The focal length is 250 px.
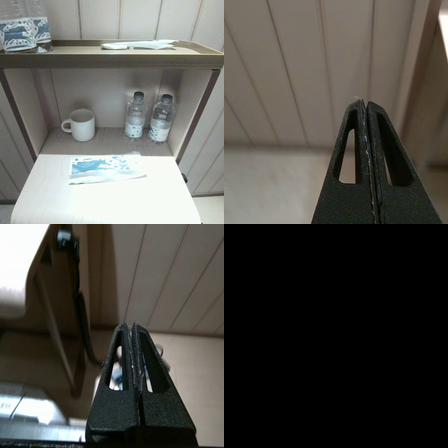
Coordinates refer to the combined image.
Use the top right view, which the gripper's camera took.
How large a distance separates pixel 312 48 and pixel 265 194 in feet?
2.362

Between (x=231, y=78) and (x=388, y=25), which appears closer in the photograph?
(x=388, y=25)

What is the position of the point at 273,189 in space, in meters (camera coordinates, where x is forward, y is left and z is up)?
(1.094, 0.278, -0.344)

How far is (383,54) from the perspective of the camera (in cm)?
65.9

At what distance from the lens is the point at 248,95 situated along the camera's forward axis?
890 millimetres

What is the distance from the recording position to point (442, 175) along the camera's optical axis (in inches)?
42.08

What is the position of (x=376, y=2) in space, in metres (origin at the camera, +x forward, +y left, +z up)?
(0.547, -0.090, 0.243)

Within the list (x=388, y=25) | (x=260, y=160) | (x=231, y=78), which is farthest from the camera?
(x=260, y=160)

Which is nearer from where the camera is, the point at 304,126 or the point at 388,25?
the point at 388,25

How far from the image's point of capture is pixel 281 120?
999mm

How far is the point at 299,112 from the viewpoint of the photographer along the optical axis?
0.937m

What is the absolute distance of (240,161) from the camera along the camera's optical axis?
1.197 metres

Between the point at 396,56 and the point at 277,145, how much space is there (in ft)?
2.456

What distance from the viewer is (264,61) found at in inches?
29.20

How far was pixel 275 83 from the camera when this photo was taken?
0.818 m

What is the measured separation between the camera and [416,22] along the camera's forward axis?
1.733 feet

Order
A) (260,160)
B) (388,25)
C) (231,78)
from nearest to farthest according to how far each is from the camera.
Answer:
(388,25) < (231,78) < (260,160)

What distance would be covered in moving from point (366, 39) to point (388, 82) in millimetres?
170

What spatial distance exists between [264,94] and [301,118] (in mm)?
174

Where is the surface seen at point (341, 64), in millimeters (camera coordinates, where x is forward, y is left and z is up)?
(709, -16, 137)

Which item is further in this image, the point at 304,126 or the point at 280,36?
the point at 304,126

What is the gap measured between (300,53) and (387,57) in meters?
0.244

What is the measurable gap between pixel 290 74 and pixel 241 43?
16.3 centimetres
